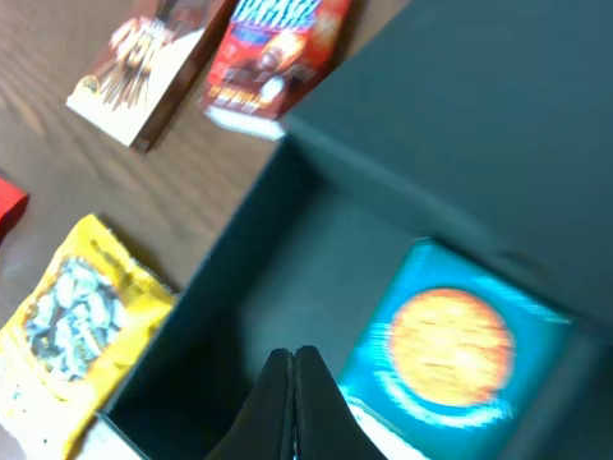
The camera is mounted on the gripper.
**Question:** Guess how far the surface at [510, 248] is from the lens. Give it in millimeters.
**Answer:** 179 millimeters

**Question:** Which is closest to the camera between the surface at [339, 352] and the surface at [586, 145]?
**Answer:** The surface at [586, 145]

**Question:** Work out whether the surface at [147, 59] or the surface at [414, 164] is the more distant one.
**Answer:** The surface at [147, 59]

**Question:** In this picture, how far from the camera is the surface at [469, 148], in millimeters?
**Answer:** 207 millimeters

**Question:** Checking: how far is the surface at [420, 286] from the surface at [469, 148], in millimeters?
**Answer:** 73 millimeters

